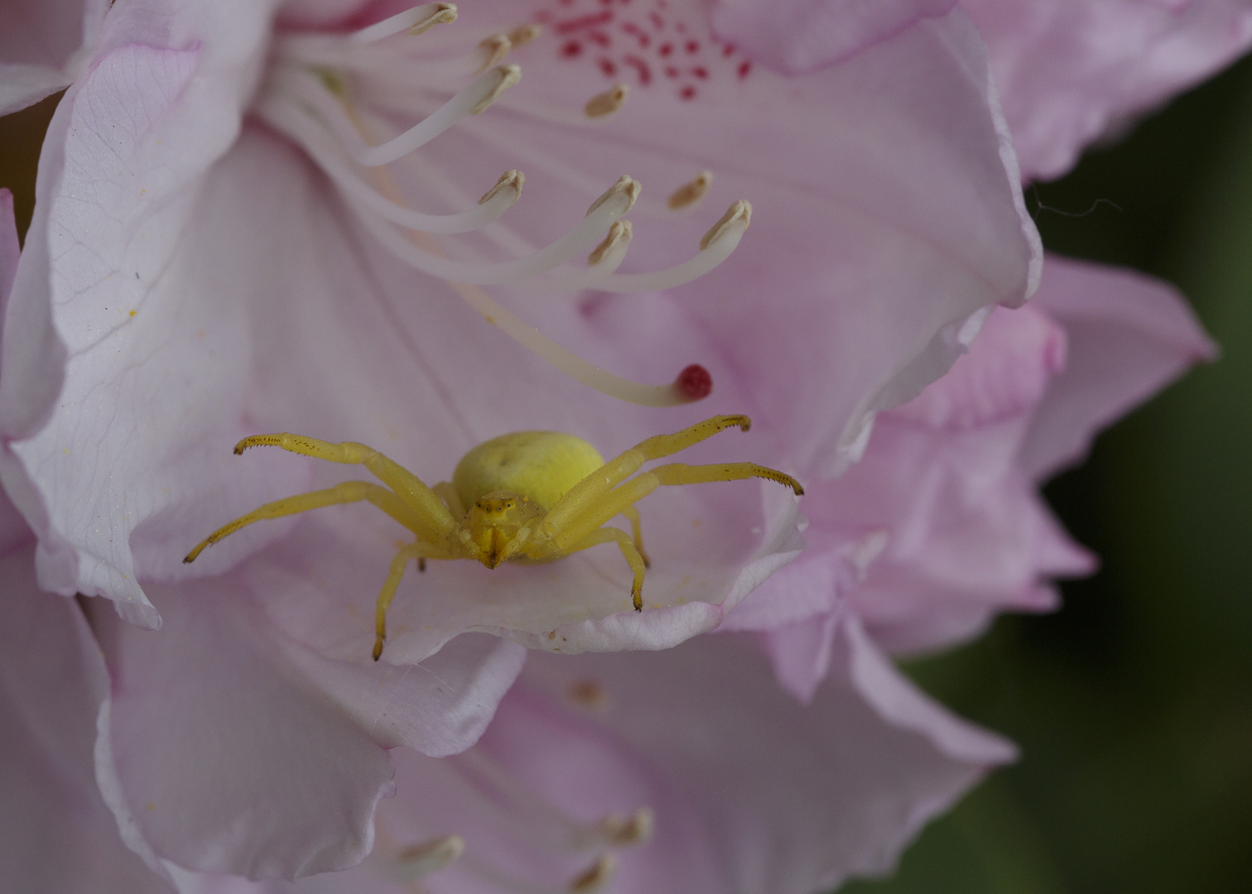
> which is deeper the point at [1166, 654] or the yellow crab spider
Use a full sentence.
In this photo, of the point at [1166, 654] and the yellow crab spider, the more distant one is the point at [1166, 654].
> Range to the stamen @ [511, 266]? Tell me briefly.
The camera depth at the stamen @ [511, 266] is 87 mm.
> If I'm looking through this camera, how far away is the pale pink petal @ [272, 732]? Answer in a sentence.
The distance between the camera and the pale pink petal @ [272, 732] comes out to 81 mm.
